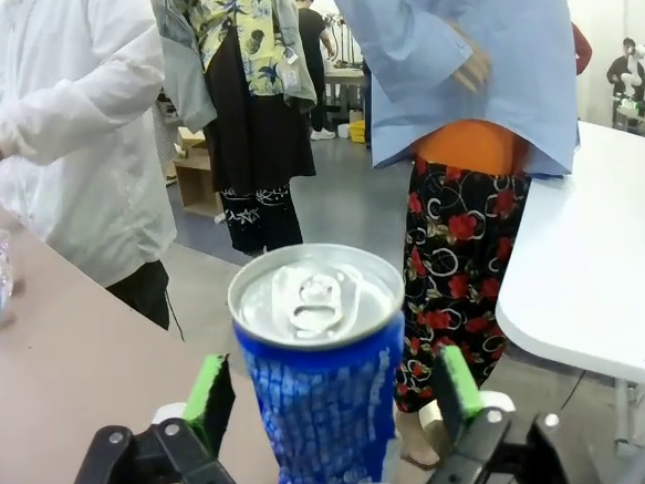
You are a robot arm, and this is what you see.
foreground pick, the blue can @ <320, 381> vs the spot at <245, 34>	The blue can @ <320, 381>.
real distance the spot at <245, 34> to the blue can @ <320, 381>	1349 mm.
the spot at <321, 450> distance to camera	118 mm.
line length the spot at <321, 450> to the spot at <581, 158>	777 mm.
